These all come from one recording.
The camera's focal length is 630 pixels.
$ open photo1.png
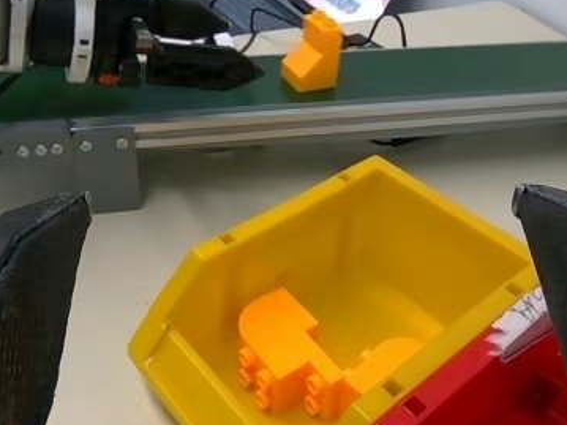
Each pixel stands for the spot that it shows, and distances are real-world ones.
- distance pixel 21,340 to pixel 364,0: 1095 millimetres
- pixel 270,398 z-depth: 309 millimetres
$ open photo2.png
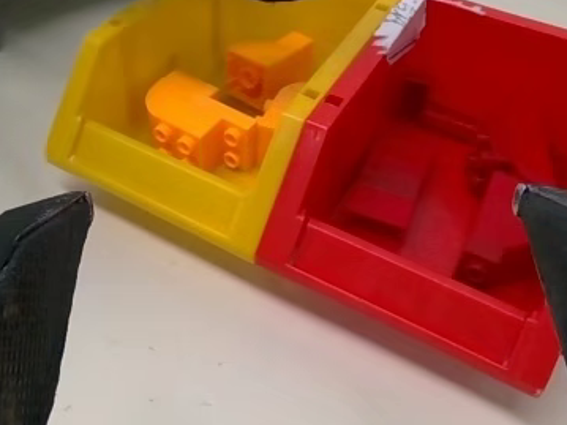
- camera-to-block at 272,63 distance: 342 millimetres
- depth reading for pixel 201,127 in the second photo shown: 307 millimetres
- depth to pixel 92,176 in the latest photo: 287 millimetres
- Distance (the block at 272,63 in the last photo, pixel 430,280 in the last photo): 161 millimetres
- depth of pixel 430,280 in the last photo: 239 millimetres
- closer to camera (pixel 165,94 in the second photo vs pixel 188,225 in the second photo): Pixel 188,225 in the second photo
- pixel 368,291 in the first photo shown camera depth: 391 millimetres
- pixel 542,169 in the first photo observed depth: 528 millimetres
